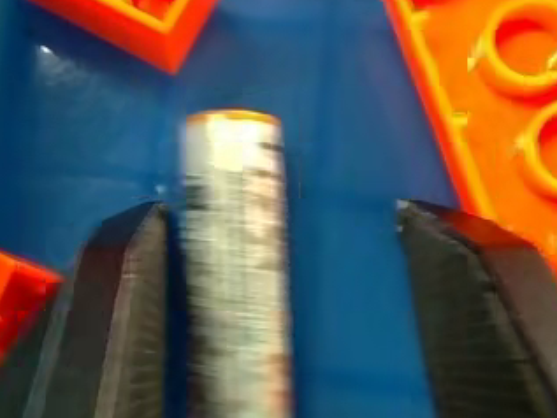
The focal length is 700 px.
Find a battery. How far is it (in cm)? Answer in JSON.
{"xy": [238, 295], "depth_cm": 9.9}
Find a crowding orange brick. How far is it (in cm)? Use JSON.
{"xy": [556, 137], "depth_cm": 10.0}
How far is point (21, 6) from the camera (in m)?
0.116
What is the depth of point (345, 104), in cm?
11.3
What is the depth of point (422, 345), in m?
0.095
